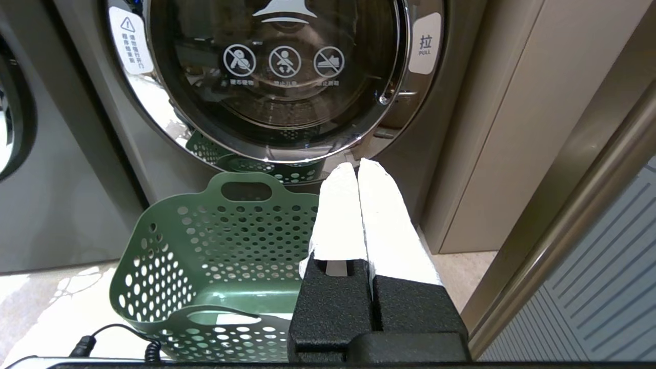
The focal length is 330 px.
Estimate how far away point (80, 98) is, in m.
0.610
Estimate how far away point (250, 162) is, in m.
0.661
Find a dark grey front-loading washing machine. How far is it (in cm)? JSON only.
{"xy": [285, 87], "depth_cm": 58.6}
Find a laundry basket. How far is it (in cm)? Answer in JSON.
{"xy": [206, 282], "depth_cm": 81.3}
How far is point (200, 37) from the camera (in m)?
0.519
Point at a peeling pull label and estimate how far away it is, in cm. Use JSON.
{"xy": [126, 22], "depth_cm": 49.0}
